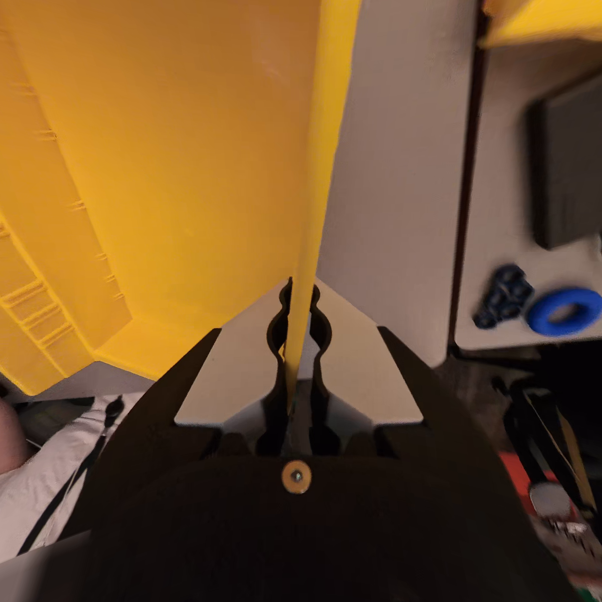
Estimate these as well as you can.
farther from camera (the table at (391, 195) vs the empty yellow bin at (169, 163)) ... table
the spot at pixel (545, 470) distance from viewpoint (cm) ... 77
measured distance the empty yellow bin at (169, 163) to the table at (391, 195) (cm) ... 17
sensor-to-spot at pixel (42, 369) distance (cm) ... 21
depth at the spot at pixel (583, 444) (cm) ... 67
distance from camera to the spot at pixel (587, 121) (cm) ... 18
